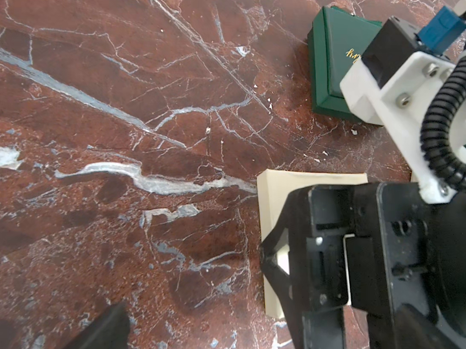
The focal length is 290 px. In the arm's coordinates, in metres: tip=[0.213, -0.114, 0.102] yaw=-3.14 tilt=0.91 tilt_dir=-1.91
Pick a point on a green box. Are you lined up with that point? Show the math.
Green box: at (340, 35)
Where the gripper would land if it went straight down: (203, 302)
Offset right in the picture ≈ 0.096 m
Offset up in the picture ≈ 0.196 m
Picture right, in the arm's axes = (cos(yaw), sin(yaw)) = (cos(-3.14), sin(-3.14)) = (-1.000, -0.002)
Picture up, in the arm's axes = (-sin(yaw), cos(yaw)) = (0.002, -1.000)
Move = offset right × picture right + offset up × picture up = 0.096 × (-1.000, -0.002) + 0.196 × (0.002, -1.000) = (-0.096, -0.196) m
New position = tip + move = (0.213, -0.114) + (-0.096, -0.196) = (0.117, -0.310) m
Distance to move = √((-0.096)² + (-0.196)²) = 0.218 m
Lined up (within 0.02 m)? 0.218 ≥ 0.02, so no
